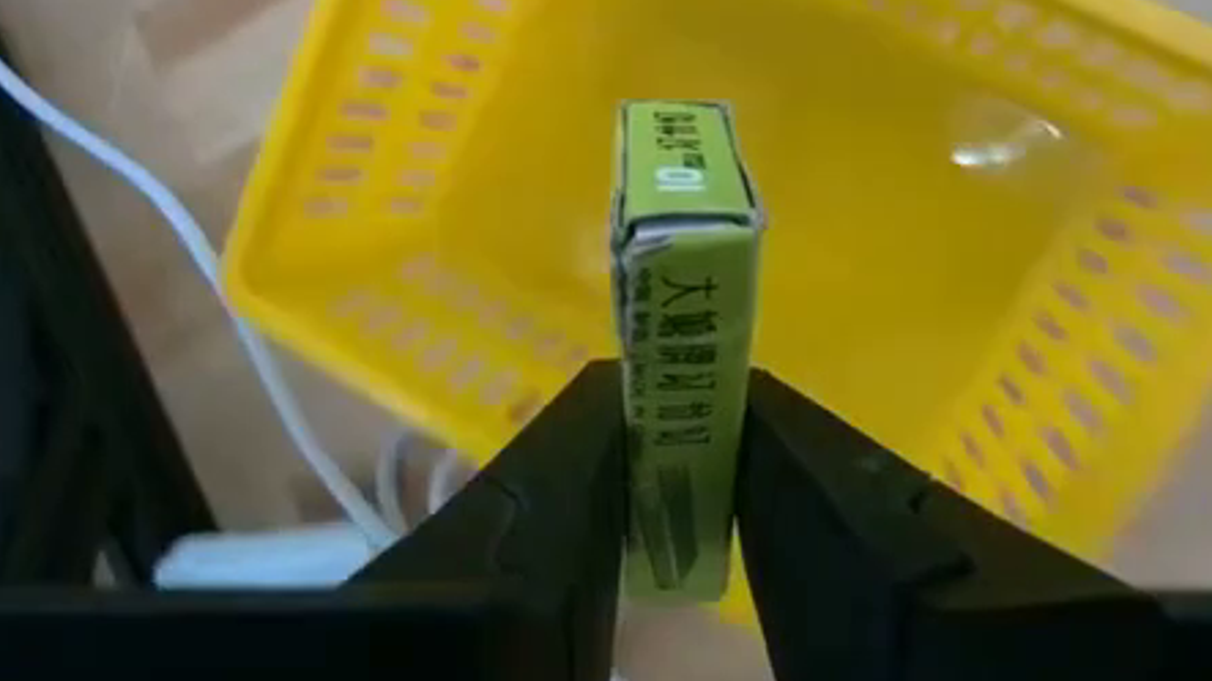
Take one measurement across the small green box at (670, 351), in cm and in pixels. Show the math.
True size ≈ 1.2 cm
Endpoints: (622, 351), (751, 351)
Size in pixels = 751 - 622 = 129 px
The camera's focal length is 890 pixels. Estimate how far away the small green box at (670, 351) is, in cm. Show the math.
Depth = focal length * true size / size in pixels = 890 * 1.2 / 129 = 8.3 cm
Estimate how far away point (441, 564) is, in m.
0.06
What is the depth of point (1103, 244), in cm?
16.6
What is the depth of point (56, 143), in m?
0.25
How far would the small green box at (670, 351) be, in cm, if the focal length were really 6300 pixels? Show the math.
Depth = focal length * true size / size in pixels = 6300 * 1.2 / 129 = 58.6 cm
